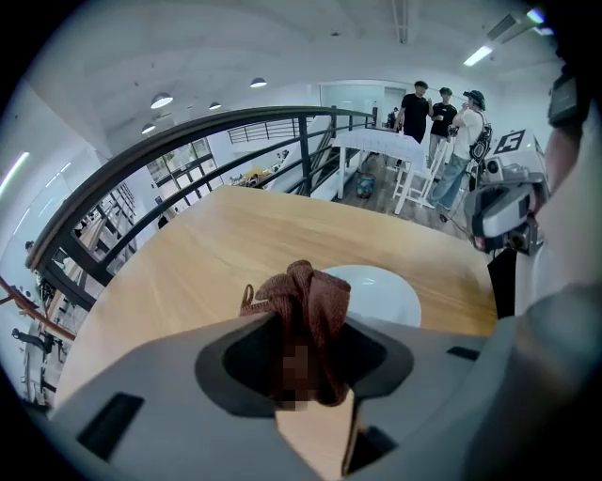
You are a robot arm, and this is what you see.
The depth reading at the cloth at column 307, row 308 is 3.7 inches.
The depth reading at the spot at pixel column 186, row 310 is 6.7 inches.
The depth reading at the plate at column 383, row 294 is 6.3 inches.
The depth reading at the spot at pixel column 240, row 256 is 9.4 inches.
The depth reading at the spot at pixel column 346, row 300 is 3.5 inches.
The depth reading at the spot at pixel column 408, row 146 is 34.7 inches.
